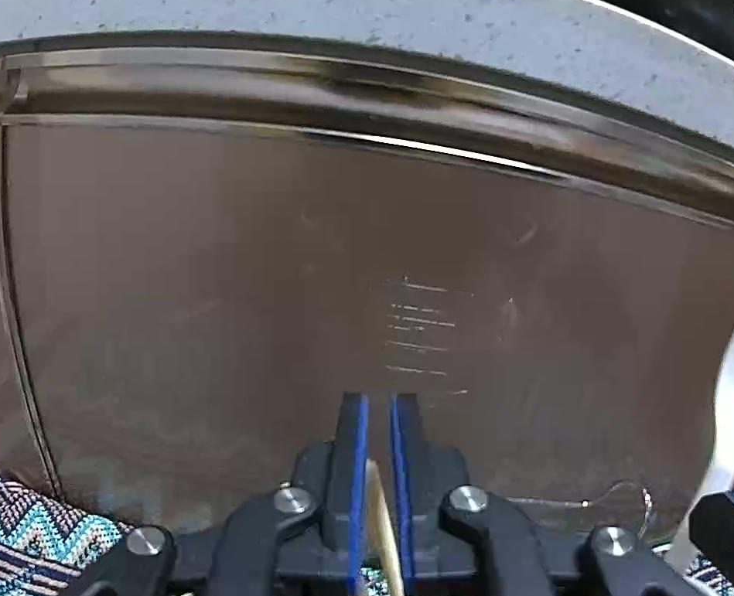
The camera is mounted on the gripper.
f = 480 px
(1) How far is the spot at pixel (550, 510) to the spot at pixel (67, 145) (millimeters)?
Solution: Around 351 millimeters.
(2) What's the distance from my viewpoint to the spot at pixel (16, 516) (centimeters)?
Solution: Around 23.6 centimeters.
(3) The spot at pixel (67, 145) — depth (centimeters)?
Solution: Around 18.2 centimeters.
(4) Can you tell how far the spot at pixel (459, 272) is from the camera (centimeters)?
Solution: Around 20.9 centimeters.
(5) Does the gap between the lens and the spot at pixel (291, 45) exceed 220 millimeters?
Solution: No.
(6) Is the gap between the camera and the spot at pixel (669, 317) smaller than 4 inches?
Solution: No.
